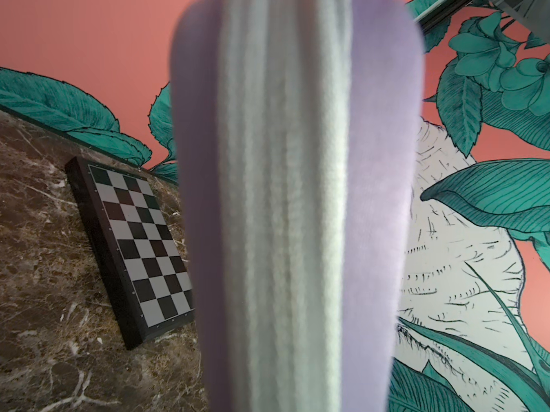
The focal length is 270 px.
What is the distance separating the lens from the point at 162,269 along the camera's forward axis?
0.469 meters

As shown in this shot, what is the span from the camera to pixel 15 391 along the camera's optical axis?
26.1 cm

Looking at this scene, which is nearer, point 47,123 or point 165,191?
point 47,123

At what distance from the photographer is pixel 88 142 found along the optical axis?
56.3 centimetres

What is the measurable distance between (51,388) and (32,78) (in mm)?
411

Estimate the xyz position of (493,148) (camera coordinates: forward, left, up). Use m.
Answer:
(0.617, -0.514, 0.126)

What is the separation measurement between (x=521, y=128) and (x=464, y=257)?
1.015 feet

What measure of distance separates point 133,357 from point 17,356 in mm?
128

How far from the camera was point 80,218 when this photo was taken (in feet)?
1.390

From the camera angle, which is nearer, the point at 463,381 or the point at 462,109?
the point at 463,381

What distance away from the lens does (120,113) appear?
0.552 m

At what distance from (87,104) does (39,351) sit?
15.22 inches

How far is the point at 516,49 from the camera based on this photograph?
64.2cm

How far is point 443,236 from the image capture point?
0.620 m

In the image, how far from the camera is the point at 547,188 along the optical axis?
56.1 centimetres

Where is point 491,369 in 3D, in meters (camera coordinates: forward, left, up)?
(0.544, -0.446, -0.315)

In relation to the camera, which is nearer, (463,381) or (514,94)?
(463,381)
